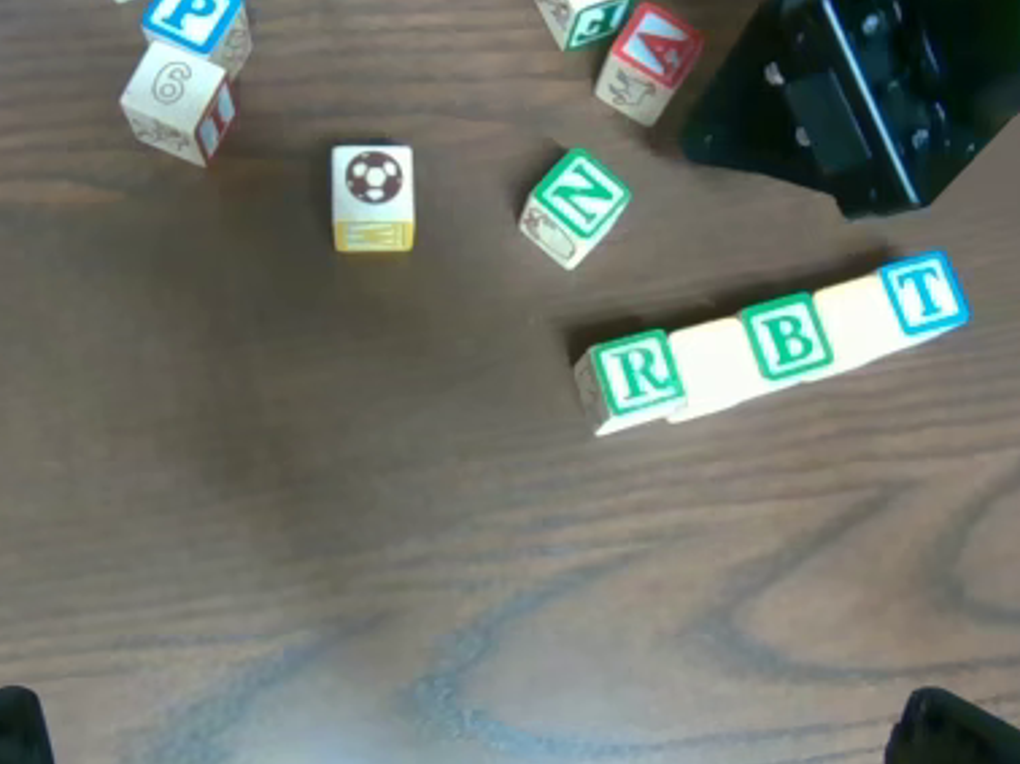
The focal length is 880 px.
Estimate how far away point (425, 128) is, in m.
0.36
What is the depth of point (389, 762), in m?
0.32
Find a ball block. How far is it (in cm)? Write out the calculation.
Position in the image: (176, 101)
Opposite edges: (157, 146), (201, 59)
Size in the image = √((201 - 157)² + (146 - 59)²) = 97 px
Real size ≈ 3.6 cm
Depth = focal length · real size / size in the image = 880 · 3.6 / 97 = 32.7 cm
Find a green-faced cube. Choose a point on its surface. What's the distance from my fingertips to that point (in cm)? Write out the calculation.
Where the fingertips would meet: pixel (455, 741), depth ≈ 9.5 cm
Green-faced cube: pixel (627, 371), depth ≈ 32.1 cm
Ahead = object depth - fingertip depth = 32.1 - 9.5 = 22.6 cm
Right of the fingertips ≈ 6.0 cm
Down from the fingertips ≈ -5.5 cm
Straight-line distance = √(ahead² + right² + down²) = √(22.6² + 6.0² + (-5.5)²) = 24.0 cm
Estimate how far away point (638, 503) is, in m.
0.34
